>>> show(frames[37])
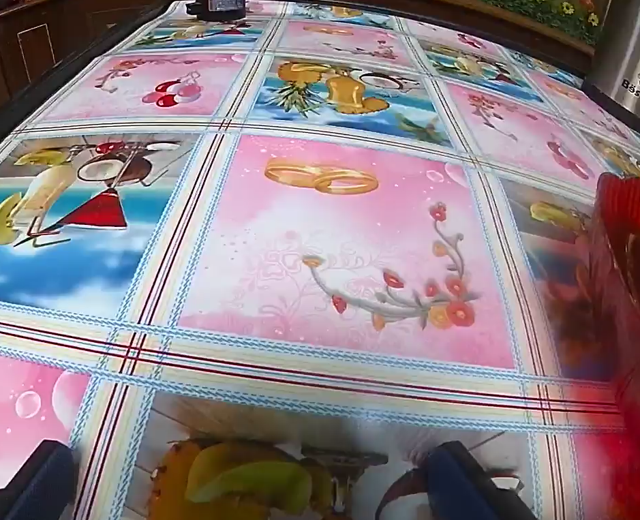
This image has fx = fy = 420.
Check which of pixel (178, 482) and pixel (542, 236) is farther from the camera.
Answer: pixel (542, 236)
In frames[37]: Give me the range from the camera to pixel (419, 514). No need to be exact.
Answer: 10 cm
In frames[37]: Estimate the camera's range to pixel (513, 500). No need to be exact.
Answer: 7 cm
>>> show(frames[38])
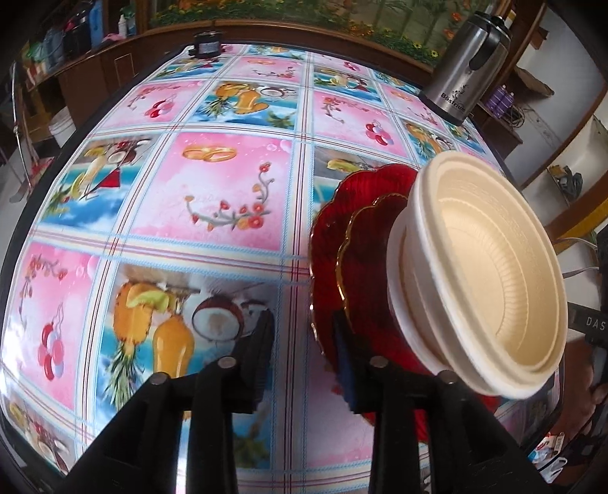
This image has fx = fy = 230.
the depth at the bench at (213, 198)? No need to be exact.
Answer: 17 cm
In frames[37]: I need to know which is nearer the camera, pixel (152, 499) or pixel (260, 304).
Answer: pixel (152, 499)
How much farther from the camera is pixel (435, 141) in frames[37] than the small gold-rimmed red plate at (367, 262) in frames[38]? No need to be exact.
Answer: 12 cm
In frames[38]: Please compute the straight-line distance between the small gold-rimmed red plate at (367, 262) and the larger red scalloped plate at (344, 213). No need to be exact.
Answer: 3 cm
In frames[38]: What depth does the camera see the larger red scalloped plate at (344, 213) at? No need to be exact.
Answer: 13 cm
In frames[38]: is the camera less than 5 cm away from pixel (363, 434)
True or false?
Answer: false
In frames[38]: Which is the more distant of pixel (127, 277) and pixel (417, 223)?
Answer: pixel (127, 277)
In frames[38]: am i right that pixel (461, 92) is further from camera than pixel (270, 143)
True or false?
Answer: true
